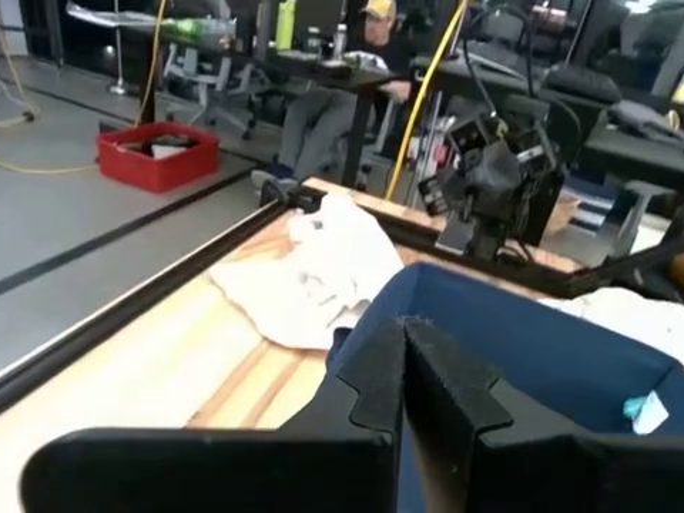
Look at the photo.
how far away is point (89, 462) from the person at (381, 22)
In mm, please. Number only. 3901
how far away is point (435, 261) from point (465, 150)
In mm, please. Number only. 273
how far away is point (631, 314) from point (60, 252)
In mm, please. Number only. 2383
